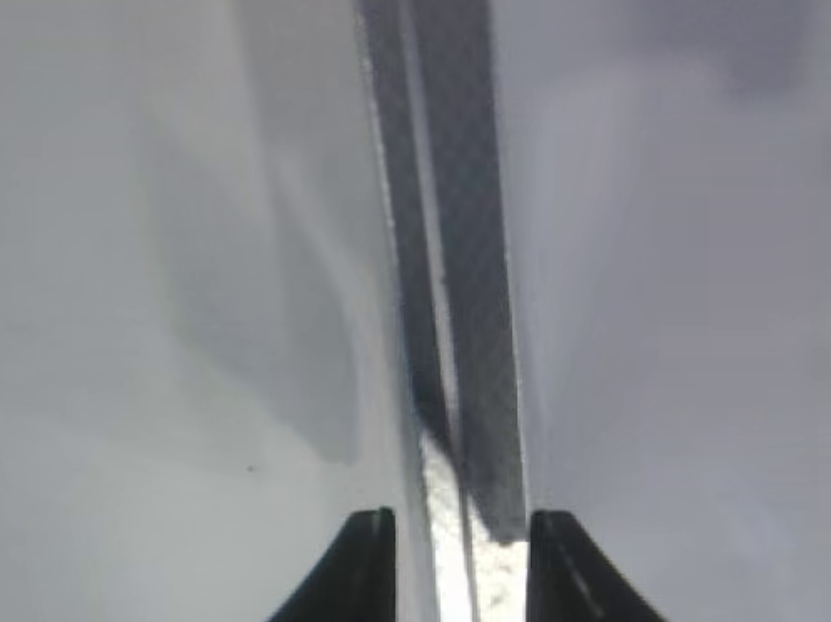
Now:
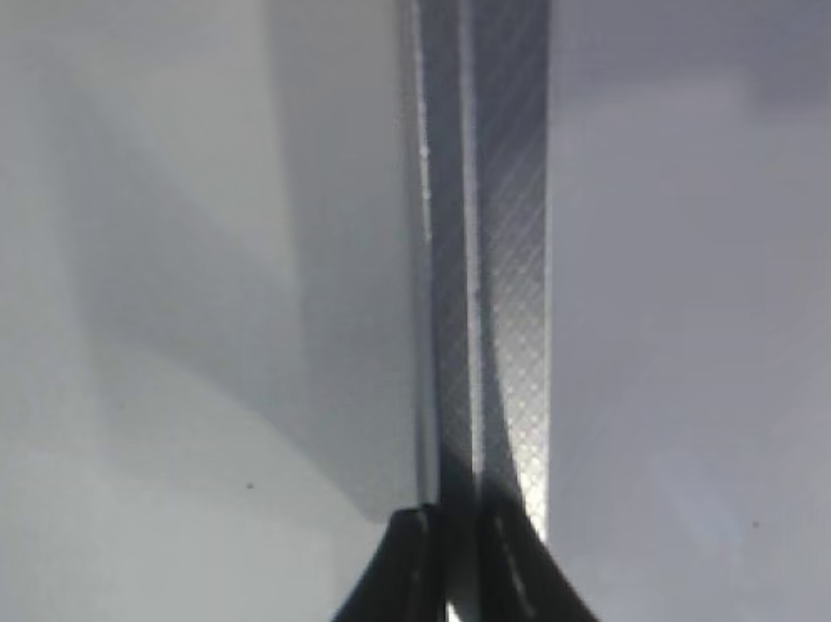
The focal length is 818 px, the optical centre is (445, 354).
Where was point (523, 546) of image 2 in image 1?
on the gripper
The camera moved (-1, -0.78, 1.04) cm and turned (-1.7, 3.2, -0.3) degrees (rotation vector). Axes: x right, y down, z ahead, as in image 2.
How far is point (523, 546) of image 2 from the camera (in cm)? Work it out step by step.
Match in image 1: it moves with the camera, so can't triangulate
Depth by eye ≈ 10.3 cm
